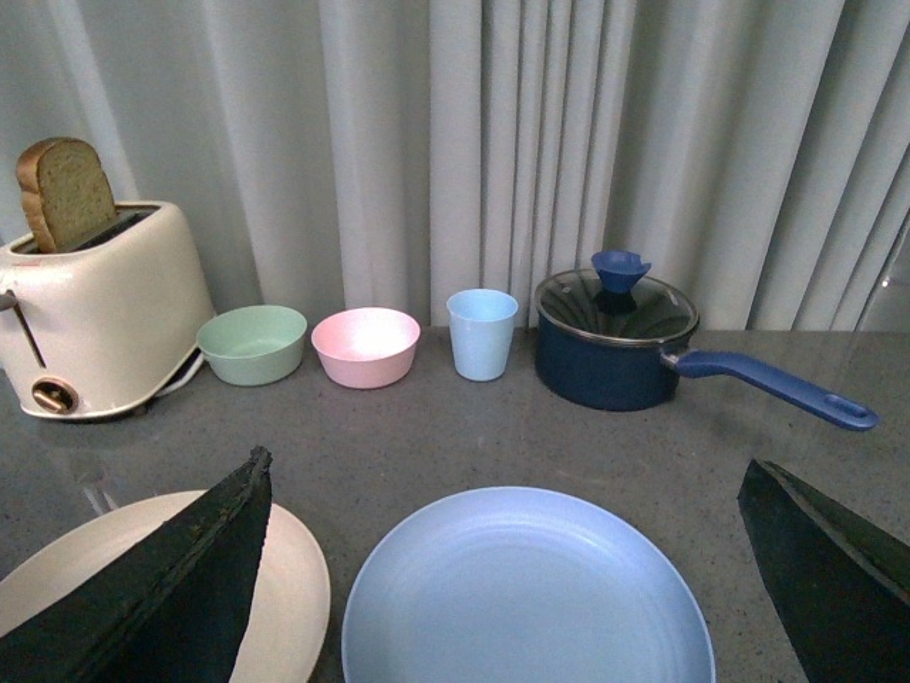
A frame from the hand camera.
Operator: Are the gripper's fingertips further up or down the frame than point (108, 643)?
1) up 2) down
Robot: 1) up
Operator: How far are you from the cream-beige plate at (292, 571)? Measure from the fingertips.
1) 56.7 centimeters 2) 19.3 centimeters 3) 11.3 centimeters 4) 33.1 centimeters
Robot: 4) 33.1 centimeters
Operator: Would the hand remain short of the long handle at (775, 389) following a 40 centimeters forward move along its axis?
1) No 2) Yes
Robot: 1) No
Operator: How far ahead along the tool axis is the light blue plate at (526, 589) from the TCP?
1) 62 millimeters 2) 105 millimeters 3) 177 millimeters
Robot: 3) 177 millimeters
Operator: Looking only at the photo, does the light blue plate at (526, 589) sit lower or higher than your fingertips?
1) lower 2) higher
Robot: 1) lower
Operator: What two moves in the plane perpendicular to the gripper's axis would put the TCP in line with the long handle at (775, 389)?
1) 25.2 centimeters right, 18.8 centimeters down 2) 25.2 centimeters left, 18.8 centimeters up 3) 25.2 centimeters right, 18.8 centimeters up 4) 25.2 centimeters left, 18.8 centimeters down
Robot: 1) 25.2 centimeters right, 18.8 centimeters down
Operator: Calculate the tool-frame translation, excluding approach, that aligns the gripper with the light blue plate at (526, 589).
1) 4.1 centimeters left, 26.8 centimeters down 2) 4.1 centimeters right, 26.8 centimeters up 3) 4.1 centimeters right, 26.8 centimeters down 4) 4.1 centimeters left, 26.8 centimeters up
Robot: 3) 4.1 centimeters right, 26.8 centimeters down
